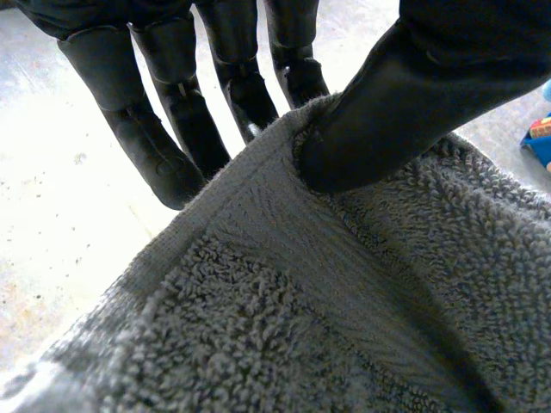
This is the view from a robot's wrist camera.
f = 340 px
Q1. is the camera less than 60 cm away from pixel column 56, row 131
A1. No

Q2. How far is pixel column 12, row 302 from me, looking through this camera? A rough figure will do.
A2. ~71 cm

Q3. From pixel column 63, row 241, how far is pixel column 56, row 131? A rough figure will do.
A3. ~35 cm

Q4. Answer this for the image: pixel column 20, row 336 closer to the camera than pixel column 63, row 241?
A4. Yes

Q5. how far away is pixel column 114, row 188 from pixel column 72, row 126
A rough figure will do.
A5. ~25 cm

